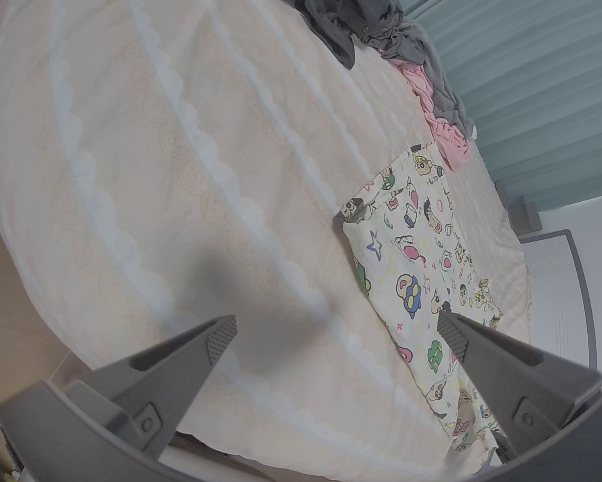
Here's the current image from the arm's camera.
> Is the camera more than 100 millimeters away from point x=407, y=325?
yes
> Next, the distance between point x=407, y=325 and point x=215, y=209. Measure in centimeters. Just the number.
20.9
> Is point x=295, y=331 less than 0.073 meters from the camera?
no
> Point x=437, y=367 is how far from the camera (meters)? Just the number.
0.239
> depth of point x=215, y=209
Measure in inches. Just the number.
5.4
